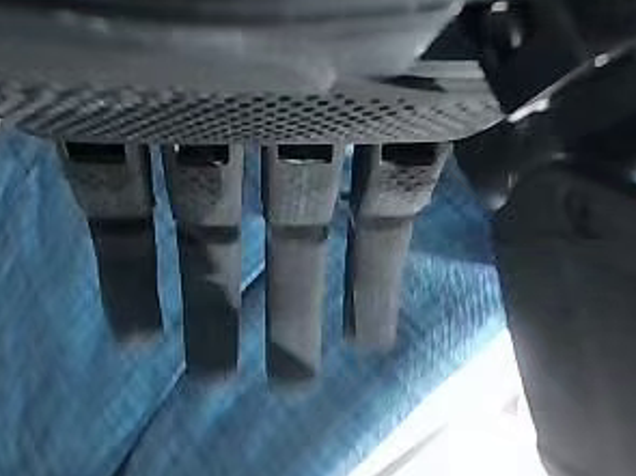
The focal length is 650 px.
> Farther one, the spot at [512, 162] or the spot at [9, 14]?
The spot at [512, 162]
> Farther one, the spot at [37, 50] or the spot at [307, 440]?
The spot at [307, 440]
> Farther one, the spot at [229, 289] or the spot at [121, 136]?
The spot at [229, 289]
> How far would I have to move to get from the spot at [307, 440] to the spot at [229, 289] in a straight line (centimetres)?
Approx. 14.9cm
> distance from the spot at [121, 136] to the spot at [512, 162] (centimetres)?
Approx. 4.8cm
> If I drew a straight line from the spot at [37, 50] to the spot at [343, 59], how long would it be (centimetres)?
Approx. 2.5cm
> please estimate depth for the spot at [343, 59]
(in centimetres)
Approx. 5.9cm
